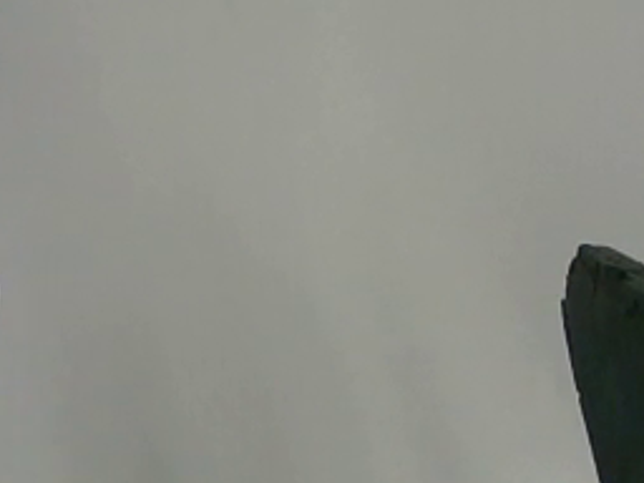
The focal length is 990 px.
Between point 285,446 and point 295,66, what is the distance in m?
0.18

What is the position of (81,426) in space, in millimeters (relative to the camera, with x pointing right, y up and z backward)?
(-104, -79, -435)

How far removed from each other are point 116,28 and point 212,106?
0.245 ft

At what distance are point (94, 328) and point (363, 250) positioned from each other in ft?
0.41

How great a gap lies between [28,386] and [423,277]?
0.18 metres

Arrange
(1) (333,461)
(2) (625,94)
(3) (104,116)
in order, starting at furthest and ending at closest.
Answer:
1. (3) (104,116)
2. (2) (625,94)
3. (1) (333,461)

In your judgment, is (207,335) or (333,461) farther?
(207,335)

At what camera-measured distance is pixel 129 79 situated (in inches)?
19.33

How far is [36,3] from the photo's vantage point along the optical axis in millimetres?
519

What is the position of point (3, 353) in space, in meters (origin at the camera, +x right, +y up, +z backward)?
(-0.145, -0.051, -0.454)

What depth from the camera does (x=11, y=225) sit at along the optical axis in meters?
0.48

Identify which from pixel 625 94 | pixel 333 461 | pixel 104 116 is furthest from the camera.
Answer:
pixel 104 116

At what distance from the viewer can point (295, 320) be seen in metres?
0.43

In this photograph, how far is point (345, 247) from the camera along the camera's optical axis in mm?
439

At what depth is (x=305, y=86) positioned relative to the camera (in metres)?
0.47

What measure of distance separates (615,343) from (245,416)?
307mm

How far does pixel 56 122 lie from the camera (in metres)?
0.49

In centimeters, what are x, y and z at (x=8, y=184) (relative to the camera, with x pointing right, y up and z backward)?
(-15.5, 2.8, -48.4)

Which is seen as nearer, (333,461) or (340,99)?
(333,461)

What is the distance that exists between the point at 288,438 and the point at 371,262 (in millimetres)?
82

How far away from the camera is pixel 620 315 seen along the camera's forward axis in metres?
0.13

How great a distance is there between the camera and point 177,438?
1.395 ft

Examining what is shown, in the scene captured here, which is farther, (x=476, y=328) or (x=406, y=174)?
(x=406, y=174)
